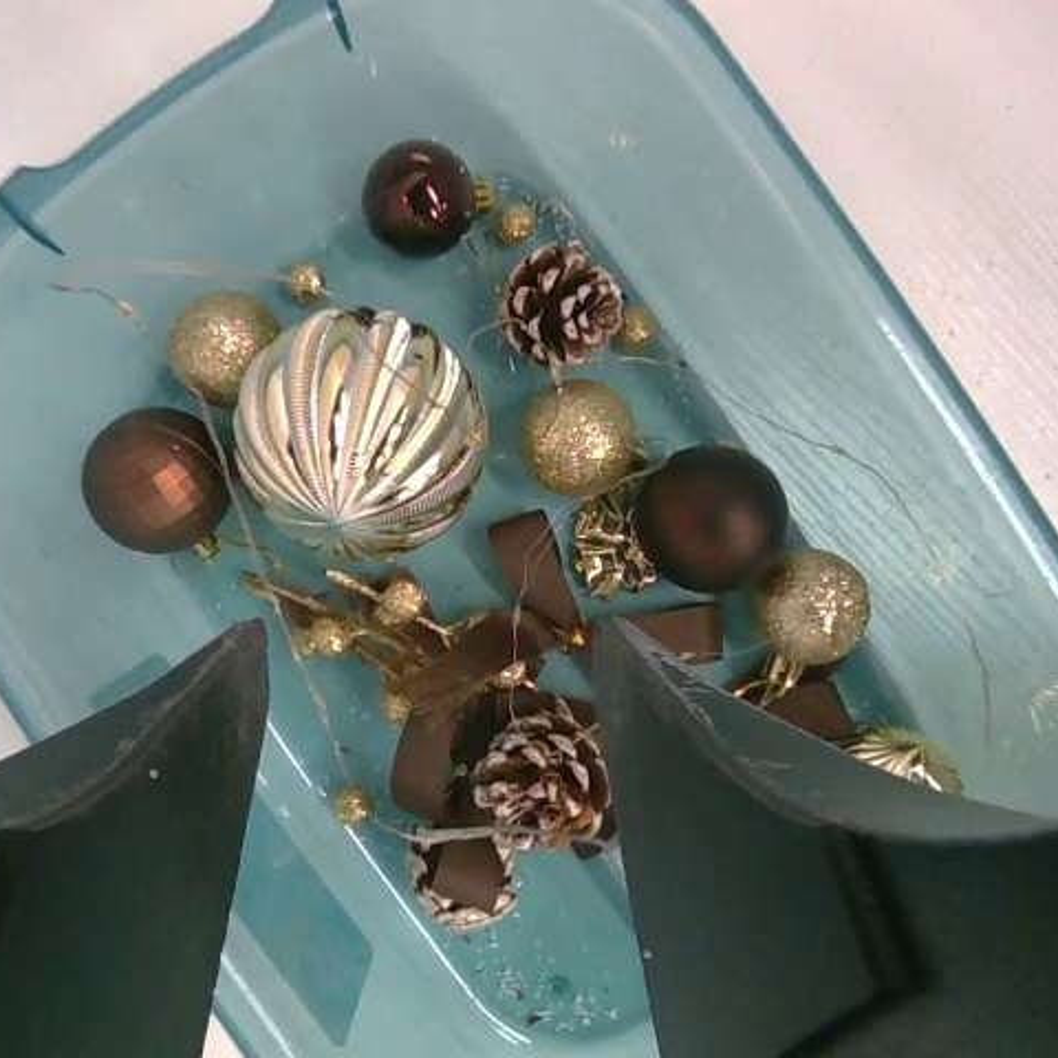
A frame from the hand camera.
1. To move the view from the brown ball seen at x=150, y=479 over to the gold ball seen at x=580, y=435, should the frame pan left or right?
Right.
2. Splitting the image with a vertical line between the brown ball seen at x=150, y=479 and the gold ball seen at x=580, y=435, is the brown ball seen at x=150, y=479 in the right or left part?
Left.
